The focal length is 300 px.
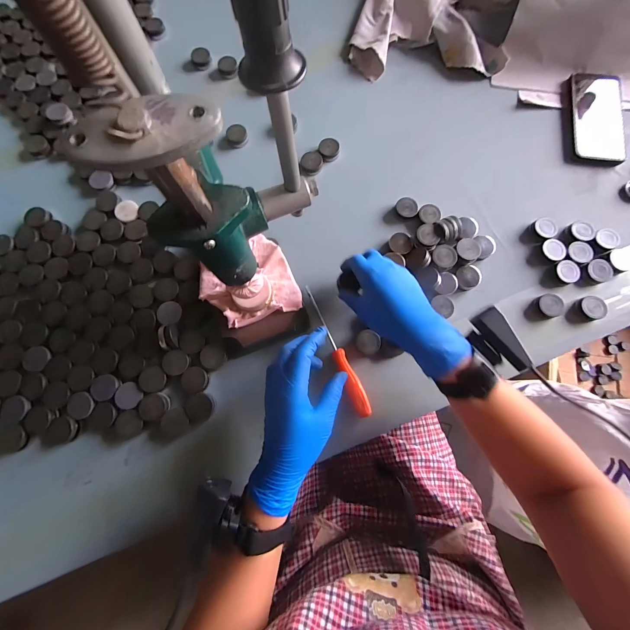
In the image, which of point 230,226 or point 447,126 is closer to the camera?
point 230,226

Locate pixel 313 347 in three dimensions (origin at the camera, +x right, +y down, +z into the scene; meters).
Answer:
(-0.002, 0.034, 0.303)

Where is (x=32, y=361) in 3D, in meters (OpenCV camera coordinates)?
(-0.371, 0.061, 0.388)

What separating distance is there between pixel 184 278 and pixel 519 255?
48.8 centimetres

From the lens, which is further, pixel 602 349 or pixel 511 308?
pixel 602 349

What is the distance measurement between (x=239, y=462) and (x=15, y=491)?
302 millimetres

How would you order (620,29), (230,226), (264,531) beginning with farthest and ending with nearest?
(620,29) → (264,531) → (230,226)

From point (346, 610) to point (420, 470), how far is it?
0.606 ft

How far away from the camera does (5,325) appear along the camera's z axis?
400 millimetres

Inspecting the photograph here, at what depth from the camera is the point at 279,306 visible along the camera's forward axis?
0.38 metres

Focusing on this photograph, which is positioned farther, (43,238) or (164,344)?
(43,238)

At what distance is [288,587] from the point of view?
1.243 ft

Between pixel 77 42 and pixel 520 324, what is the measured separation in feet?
1.63

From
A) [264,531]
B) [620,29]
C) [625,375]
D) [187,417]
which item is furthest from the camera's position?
[625,375]

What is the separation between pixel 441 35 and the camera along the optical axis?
502mm

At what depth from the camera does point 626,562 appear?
213 mm

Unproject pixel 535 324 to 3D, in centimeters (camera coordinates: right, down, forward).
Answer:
(30.6, 1.4, 41.0)

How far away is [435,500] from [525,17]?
2.466ft

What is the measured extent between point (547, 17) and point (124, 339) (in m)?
0.81

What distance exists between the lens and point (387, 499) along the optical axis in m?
0.42

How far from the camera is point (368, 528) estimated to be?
39.6 centimetres

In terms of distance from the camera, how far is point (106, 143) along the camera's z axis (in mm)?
138

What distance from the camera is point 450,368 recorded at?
28.9cm
